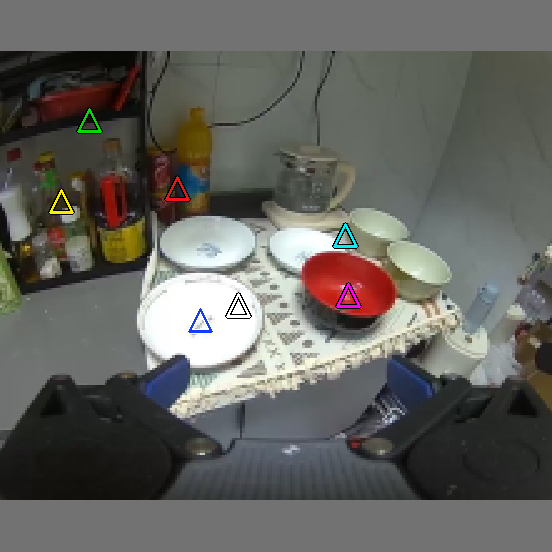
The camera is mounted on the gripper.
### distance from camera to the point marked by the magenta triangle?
55.1 centimeters.

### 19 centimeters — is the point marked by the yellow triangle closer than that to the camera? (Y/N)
N.

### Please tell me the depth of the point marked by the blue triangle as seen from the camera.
47.9 centimeters.

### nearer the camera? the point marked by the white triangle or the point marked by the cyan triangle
The point marked by the white triangle.

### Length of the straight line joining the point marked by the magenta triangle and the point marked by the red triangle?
44.7 centimeters.

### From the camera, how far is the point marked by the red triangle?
65.5 centimeters.

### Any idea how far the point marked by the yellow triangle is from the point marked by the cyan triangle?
67.2 centimeters.

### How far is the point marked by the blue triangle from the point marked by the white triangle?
6.9 centimeters.

